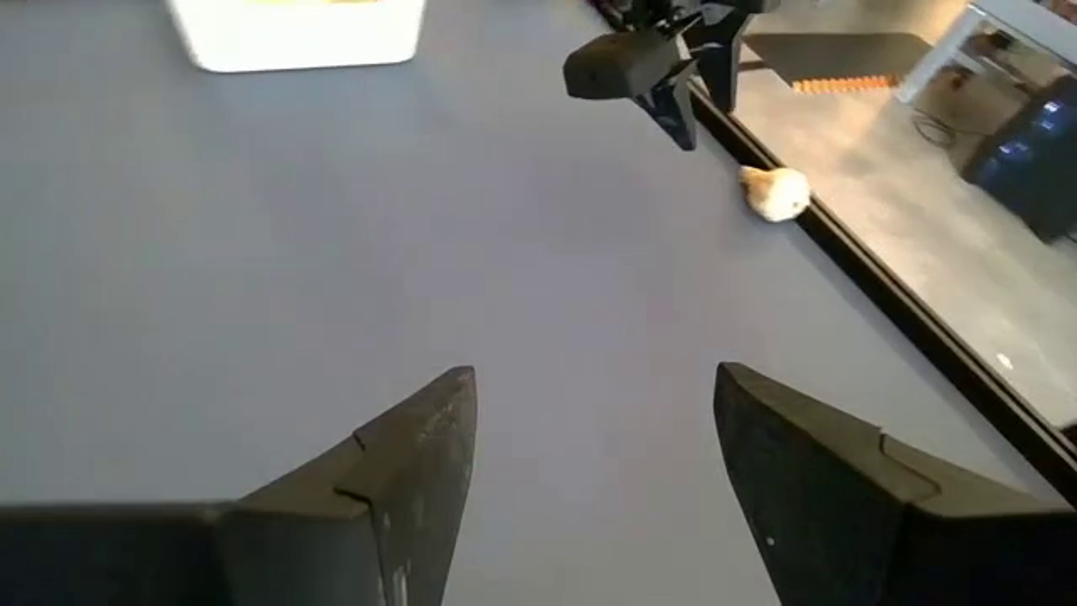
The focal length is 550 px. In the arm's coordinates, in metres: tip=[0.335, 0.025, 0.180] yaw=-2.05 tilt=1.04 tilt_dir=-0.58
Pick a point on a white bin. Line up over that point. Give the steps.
White bin: pixel (244, 34)
Spot straight below the gripper: (489, 592)
Gap right in the picture ≈ -0.212 m
Gap up in the picture ≈ 0.354 m
Picture right, in the arm's axes = (cos(yaw), sin(yaw)) = (cos(-2.05), sin(-2.05)) = (-0.461, -0.887)
Picture up, in the arm's axes = (-sin(yaw), cos(yaw)) = (0.887, -0.461)
Move = gap right × picture right + gap up × picture up = -0.212 × (-0.461, -0.887) + 0.354 × (0.887, -0.461) = (0.412, 0.025) m
Target = tip + move = (0.335, 0.025) + (0.412, 0.025) = (0.747, 0.050) m
Distance to move = √(0.412² + 0.025²) = 0.413 m
Already lined up (within 0.02 m)? 0.413 ≥ 0.02, so no
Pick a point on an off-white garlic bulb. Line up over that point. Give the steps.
Off-white garlic bulb: pixel (779, 191)
Spot straight below the gripper: (489, 592)
Gap right in the picture ≈ 0.214 m
Gap up in the picture ≈ 0.295 m
Picture right, in the arm's axes = (cos(yaw), sin(yaw)) = (cos(-2.05), sin(-2.05)) = (-0.461, -0.887)
Picture up, in the arm's axes = (-sin(yaw), cos(yaw)) = (0.887, -0.461)
Move = gap right × picture right + gap up × picture up = 0.214 × (-0.461, -0.887) + 0.295 × (0.887, -0.461) = (0.163, -0.326) m
Target = tip + move = (0.335, 0.025) + (0.163, -0.326) = (0.498, -0.301) m
Distance to move = √(0.163² + (-0.326)²) = 0.364 m
Already lined up (within 0.02 m)? 0.364 ≥ 0.02, so no
